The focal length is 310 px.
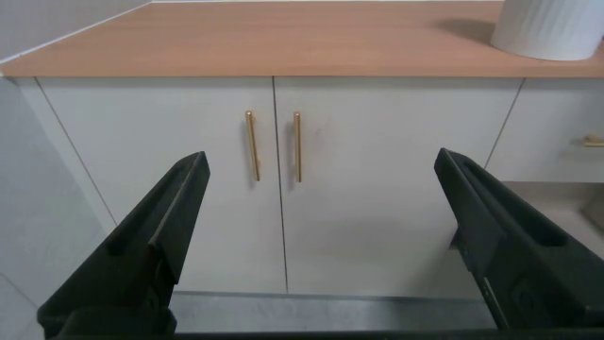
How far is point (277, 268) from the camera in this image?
829 millimetres

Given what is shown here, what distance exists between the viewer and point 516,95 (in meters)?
0.51

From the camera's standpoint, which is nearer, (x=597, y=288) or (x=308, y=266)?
(x=597, y=288)

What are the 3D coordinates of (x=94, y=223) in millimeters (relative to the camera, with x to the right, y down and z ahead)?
(-467, 112, 696)

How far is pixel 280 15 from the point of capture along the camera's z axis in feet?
2.54

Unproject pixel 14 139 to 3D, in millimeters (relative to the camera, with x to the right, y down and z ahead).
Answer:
(-477, -58, 511)

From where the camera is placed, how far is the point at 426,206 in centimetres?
67.2

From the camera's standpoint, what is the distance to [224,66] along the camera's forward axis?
47.3 cm

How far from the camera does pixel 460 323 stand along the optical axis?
93.7cm

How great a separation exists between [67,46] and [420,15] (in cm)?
77.6

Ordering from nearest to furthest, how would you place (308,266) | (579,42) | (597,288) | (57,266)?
1. (597,288)
2. (579,42)
3. (57,266)
4. (308,266)

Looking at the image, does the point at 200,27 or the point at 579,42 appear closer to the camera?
the point at 579,42

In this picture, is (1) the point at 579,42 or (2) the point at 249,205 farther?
(2) the point at 249,205

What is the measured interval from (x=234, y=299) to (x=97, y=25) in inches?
32.95

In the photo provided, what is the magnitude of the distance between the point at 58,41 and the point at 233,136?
377 millimetres

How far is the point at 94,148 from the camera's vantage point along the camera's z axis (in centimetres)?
58.0

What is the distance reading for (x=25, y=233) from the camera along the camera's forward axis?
1.757ft

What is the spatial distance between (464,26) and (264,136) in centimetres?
50.8

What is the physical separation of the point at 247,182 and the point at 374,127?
0.896ft

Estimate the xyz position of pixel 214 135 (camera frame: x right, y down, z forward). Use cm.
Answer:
(-15.6, -7.0, 56.1)

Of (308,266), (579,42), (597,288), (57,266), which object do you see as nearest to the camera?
(597,288)

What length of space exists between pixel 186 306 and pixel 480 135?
95.2 centimetres

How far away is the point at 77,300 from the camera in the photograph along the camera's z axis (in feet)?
0.21
